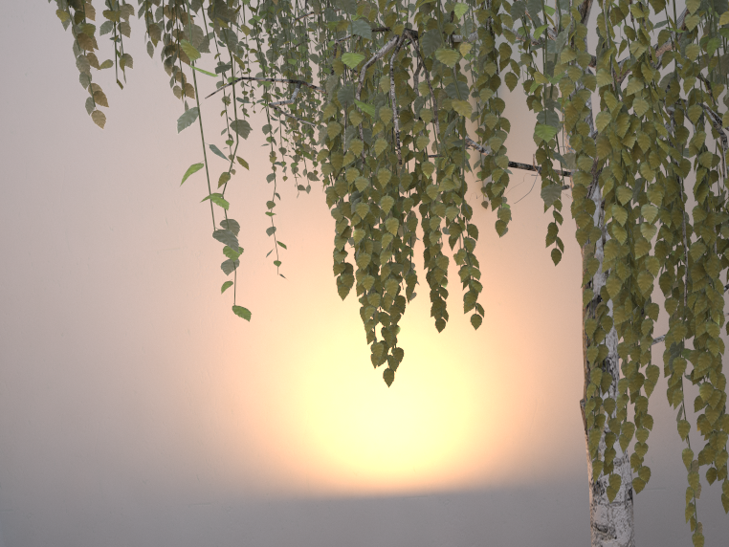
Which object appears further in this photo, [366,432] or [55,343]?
[55,343]

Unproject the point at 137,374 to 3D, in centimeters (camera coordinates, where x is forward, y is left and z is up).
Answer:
(314, 74, -36)

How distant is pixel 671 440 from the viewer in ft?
7.54

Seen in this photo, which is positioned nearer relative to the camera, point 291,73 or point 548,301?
point 291,73

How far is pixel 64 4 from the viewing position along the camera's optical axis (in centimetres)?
131

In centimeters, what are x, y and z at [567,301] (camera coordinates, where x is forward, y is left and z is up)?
(244, -60, -8)

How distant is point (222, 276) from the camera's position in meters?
2.98

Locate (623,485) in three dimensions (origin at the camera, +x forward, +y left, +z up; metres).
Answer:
(1.82, -0.60, -0.50)

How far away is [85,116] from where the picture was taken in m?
3.18

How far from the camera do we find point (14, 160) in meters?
3.31

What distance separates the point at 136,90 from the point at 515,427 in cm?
168

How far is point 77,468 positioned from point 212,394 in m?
0.61

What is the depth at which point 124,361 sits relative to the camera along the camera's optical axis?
316cm

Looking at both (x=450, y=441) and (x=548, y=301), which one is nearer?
(x=548, y=301)

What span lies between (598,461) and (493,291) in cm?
153

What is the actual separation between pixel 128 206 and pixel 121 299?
1.04ft

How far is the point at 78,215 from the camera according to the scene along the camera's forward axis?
126 inches

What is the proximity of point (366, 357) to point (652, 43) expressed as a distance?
1.32 meters

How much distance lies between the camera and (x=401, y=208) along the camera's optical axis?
134 centimetres

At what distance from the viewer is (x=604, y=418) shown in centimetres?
103

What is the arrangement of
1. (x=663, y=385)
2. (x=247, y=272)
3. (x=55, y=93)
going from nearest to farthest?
1. (x=663, y=385)
2. (x=247, y=272)
3. (x=55, y=93)

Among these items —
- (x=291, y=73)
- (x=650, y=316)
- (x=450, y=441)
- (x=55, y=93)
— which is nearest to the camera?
(x=650, y=316)

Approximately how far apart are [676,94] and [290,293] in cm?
206
